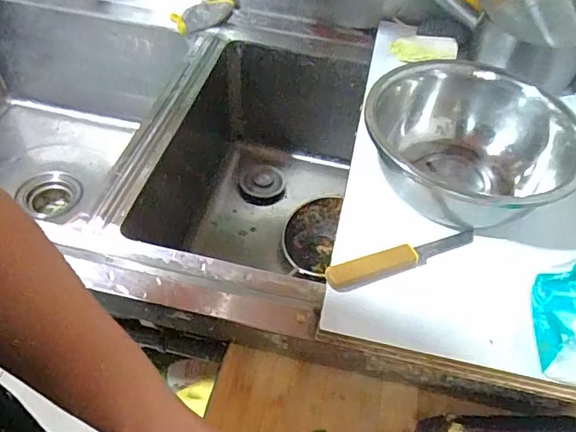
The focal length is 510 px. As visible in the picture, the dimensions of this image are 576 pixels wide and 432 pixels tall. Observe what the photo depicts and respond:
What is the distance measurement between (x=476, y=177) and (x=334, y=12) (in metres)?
0.42

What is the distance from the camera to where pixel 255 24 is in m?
0.91

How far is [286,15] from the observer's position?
907 millimetres

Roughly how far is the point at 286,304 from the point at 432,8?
558mm

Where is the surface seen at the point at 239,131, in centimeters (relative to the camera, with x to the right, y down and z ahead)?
(-9.6, -16.6, 100.7)

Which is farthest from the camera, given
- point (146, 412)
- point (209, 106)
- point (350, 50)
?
point (209, 106)

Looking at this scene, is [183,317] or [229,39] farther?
[229,39]

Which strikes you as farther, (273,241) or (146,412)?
(273,241)

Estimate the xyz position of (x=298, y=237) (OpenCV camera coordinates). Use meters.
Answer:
(0.019, 0.037, 0.892)

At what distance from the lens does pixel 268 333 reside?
1.658 ft

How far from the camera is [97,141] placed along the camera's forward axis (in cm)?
102.0

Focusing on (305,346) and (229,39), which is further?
(229,39)

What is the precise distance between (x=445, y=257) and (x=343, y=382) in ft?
0.56

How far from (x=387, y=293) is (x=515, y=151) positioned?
0.816 feet

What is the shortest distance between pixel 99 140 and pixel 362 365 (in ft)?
2.44

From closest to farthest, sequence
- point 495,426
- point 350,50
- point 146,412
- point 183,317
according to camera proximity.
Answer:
point 146,412
point 495,426
point 183,317
point 350,50

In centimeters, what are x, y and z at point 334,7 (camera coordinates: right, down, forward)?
(7.9, -35.6, 87.8)

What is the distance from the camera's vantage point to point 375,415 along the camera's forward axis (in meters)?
0.50

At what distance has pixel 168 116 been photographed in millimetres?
931

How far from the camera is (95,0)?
916mm

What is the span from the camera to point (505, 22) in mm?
723

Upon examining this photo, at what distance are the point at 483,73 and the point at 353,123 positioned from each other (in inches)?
13.44

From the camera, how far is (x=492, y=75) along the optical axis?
61.7cm
